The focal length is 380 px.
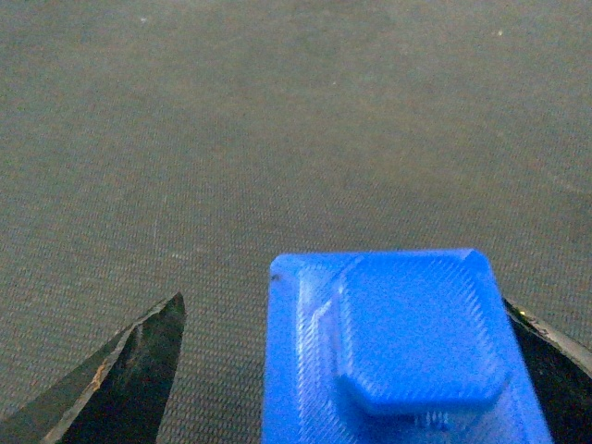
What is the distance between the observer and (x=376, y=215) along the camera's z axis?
173 mm

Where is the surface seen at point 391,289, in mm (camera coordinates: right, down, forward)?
(15, 10, 66)

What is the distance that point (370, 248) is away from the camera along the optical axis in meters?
0.162

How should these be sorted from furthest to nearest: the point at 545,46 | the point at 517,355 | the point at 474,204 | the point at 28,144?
the point at 545,46
the point at 28,144
the point at 474,204
the point at 517,355

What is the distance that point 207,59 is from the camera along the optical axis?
0.868 ft

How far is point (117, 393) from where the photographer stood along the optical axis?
73mm

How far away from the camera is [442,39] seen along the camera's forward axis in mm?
274

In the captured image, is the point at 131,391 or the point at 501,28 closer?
the point at 131,391

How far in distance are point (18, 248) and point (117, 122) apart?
0.092 m

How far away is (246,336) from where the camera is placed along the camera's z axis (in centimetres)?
14.1

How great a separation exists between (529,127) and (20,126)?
0.297 m

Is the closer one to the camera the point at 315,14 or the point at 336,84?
the point at 336,84

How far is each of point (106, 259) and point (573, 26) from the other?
1.171 ft

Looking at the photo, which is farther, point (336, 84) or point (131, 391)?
point (336, 84)

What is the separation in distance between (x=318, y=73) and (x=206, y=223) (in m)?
0.138

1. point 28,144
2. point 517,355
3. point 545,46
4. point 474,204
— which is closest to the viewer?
point 517,355

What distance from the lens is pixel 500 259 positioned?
0.157m

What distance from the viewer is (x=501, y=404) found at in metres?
0.062

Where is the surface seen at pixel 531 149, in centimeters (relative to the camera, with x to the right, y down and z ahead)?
(12.1, -4.4, 19.8)

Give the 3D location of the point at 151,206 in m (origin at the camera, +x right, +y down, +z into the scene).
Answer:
(-0.075, -0.012, 0.182)

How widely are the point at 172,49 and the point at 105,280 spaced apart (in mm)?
194

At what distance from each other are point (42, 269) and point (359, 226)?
5.53 inches

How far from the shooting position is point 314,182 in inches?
7.36
